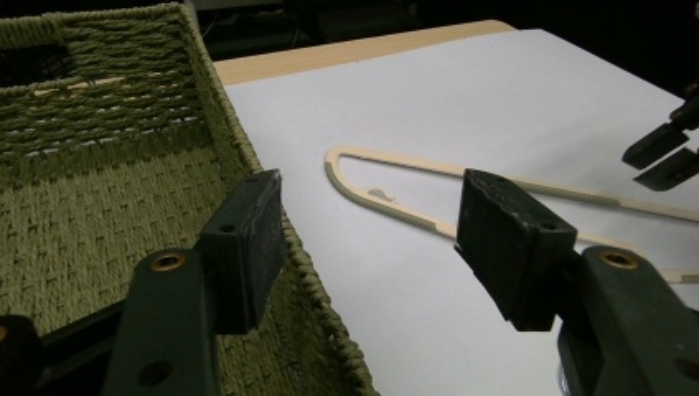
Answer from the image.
Which one is more in the foreground, the point at (534,47) or the point at (439,99)?
[A] the point at (439,99)
[B] the point at (534,47)
[A]

Would you say the point at (75,22) sits under 20 inches away from the camera?
[A] No
[B] Yes
[B]

Find the depth of the point at (256,99).
[A] 16.3 inches
[B] 7.6 inches
[A]

In terms of depth, which comes first from the camera: the point at (536,216) or the point at (325,314)?
[A] the point at (536,216)
[B] the point at (325,314)
[A]

how far away is the point at (391,212) from the camera in this shot
[A] 2.6 inches
[B] 5.7 inches
[C] 12.3 inches
[C]

Find the distance between the point at (75,22) and the point at (391,212).
[A] 7.7 inches
[B] 11.3 inches
[B]

